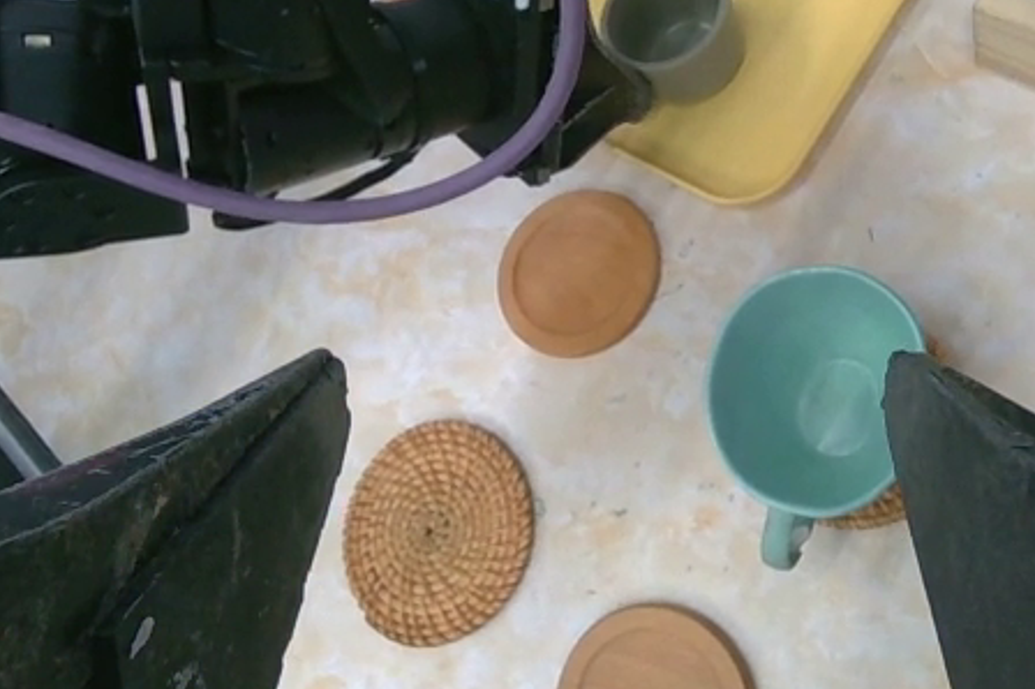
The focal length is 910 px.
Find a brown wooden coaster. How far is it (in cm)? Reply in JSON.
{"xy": [583, 262], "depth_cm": 47.1}
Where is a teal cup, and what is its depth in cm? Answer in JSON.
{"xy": [805, 350], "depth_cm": 38.8}
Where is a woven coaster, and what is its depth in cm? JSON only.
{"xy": [440, 521], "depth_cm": 44.7}
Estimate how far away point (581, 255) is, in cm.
47.2
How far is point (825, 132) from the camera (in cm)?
45.4
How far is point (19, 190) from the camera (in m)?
0.275
